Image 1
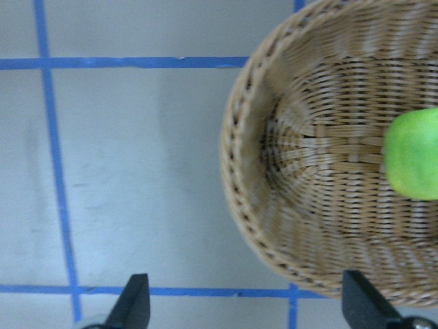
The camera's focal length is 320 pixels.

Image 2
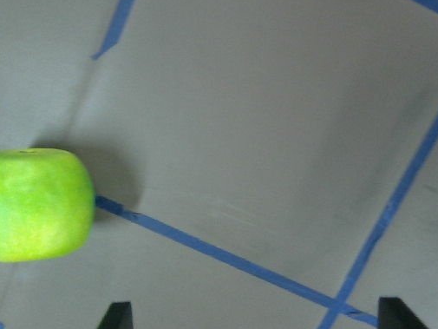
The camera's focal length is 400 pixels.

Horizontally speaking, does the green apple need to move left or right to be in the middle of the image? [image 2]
right
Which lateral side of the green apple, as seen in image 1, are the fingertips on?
left
